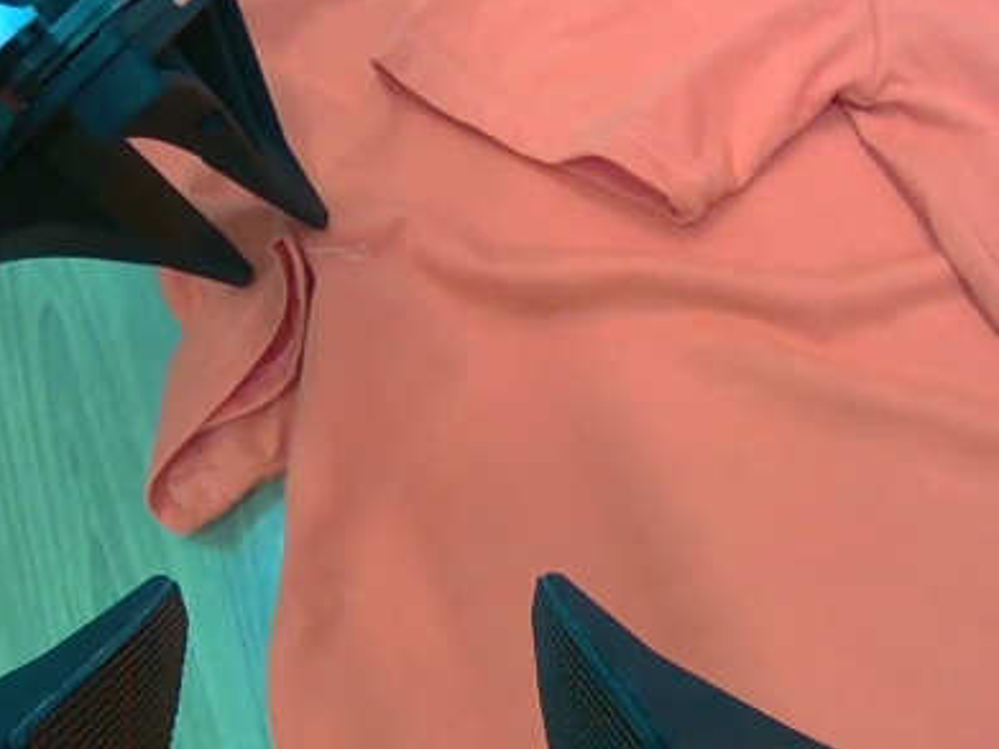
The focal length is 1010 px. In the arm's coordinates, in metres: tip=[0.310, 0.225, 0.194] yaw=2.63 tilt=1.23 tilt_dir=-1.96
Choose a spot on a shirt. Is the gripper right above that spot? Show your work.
Shirt: at (668, 359)
Going straight down, the gripper lands at: (570, 718)
Gap right in the picture: about 0.041 m
Gap up in the picture: about 0.115 m
Picture right, in the arm's axes = (cos(yaw), sin(yaw)) = (cos(2.63), sin(2.63)) = (-0.872, 0.490)
Picture up, in the arm's axes = (-sin(yaw), cos(yaw)) = (-0.490, -0.872)
Move = gap right * picture right + gap up * picture up = 0.041 * (-0.872, 0.490) + 0.115 * (-0.490, -0.872) = (-0.092, -0.080) m
Goal = tip + move = (0.310, 0.225) + (-0.092, -0.080) = (0.218, 0.145) m
Length of the move = sqrt((-0.092)^2 + (-0.080)^2) = 0.122 m
Lined up (within 0.02 m)? 0.122 >= 0.02, so no
